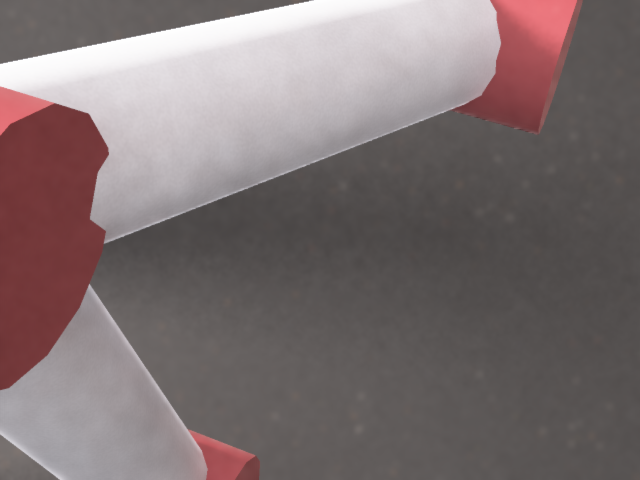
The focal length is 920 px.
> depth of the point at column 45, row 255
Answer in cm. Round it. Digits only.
16
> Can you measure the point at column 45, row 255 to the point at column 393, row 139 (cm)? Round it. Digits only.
47
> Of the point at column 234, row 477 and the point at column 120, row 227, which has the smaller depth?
point at column 120, row 227
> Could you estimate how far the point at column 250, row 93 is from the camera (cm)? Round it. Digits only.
20
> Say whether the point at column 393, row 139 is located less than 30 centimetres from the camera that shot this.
nope
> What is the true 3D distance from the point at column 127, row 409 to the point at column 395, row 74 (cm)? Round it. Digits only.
11
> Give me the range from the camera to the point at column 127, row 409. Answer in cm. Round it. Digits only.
25
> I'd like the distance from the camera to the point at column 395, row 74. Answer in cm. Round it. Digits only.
24
